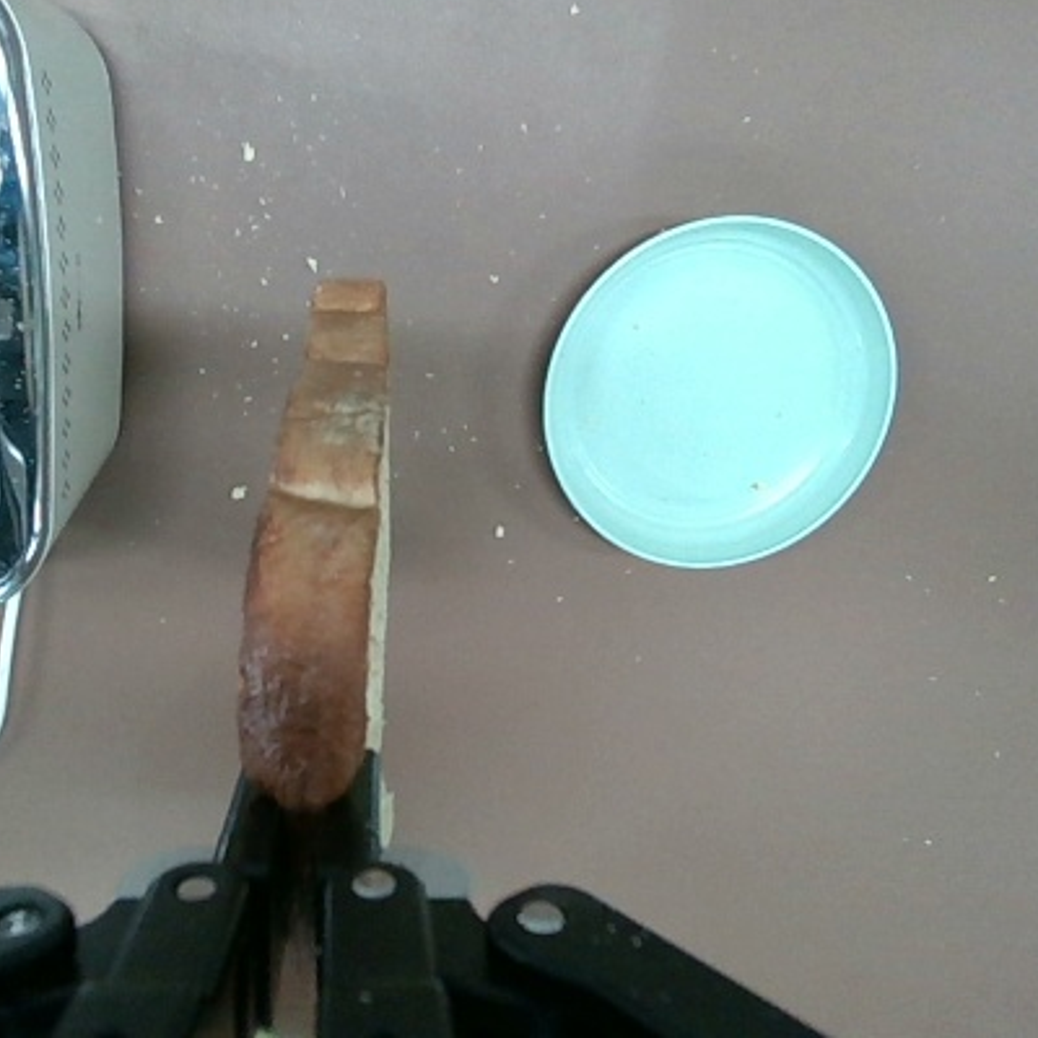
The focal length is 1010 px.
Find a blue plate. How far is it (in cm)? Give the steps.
Location: (722, 374)
Edges: (546, 391), (893, 391)
Size in the image = 893 − 546 = 347 px
Actual size ≈ 19.9 cm
Depth = focal length × actual size / size in the image = 1010 × 19.9 / 347 = 57.9 cm
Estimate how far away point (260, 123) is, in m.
0.513
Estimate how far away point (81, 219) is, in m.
0.415
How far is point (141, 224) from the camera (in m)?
0.522
